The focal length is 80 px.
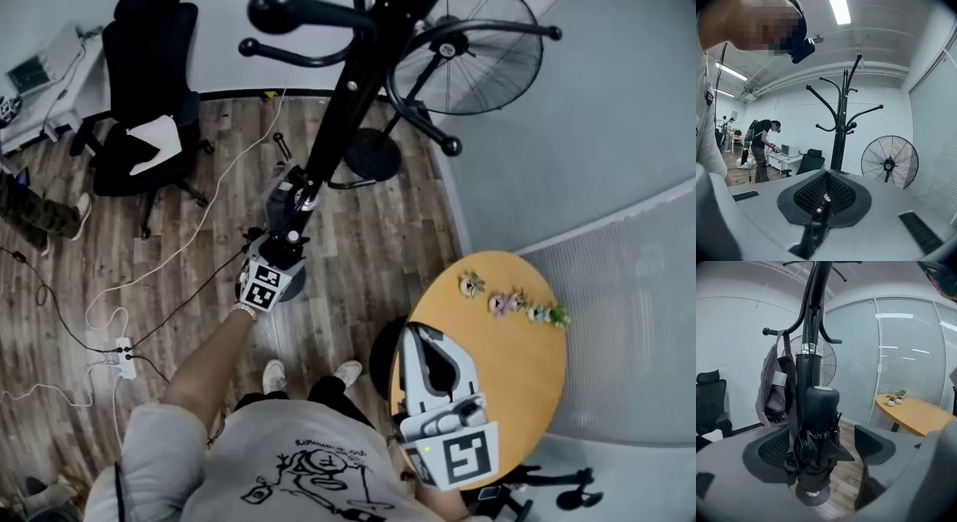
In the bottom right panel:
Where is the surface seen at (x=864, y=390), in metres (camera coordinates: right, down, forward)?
(0.628, -0.020, 1.202)

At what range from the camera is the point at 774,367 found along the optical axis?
5.40 inches

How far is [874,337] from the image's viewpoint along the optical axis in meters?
0.94

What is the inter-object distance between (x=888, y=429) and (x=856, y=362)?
1.24 meters

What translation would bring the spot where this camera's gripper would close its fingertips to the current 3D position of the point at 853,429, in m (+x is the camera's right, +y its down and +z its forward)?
(0.499, 0.646, 1.204)

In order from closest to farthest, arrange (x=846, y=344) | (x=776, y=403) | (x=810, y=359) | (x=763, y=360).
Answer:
(x=810, y=359)
(x=776, y=403)
(x=763, y=360)
(x=846, y=344)

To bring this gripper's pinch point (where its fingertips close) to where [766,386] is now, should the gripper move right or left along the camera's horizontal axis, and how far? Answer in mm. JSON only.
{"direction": "left", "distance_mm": 119}

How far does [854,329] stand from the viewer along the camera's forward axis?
3.551 ft

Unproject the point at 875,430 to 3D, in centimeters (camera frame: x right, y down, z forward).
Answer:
(4.7, 3.7, 6.3)

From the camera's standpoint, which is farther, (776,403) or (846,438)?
(846,438)

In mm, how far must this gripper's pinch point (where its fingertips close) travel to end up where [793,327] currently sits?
207

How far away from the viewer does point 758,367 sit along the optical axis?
0.90 metres

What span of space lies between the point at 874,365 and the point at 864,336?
0.51 meters

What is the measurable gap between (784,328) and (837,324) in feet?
3.31

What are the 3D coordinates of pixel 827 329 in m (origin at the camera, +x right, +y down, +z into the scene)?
(0.039, -1.330, 1.363)

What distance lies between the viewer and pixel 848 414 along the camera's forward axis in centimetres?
145.5

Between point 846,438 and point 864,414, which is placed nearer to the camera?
point 846,438

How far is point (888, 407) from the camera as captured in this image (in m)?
0.45

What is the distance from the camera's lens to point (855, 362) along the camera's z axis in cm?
120.8

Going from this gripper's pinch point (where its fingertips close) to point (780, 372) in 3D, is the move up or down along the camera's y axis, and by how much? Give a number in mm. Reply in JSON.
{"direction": "up", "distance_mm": 96}

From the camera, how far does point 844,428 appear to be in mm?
1317

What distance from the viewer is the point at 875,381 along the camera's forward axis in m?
1.07

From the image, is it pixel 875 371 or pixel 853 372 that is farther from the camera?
pixel 853 372

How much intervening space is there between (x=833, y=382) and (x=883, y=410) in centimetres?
116.0

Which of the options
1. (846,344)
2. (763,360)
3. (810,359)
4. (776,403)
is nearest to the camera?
(810,359)

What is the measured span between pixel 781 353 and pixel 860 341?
4.436ft

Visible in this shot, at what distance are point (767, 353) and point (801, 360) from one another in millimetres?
1321
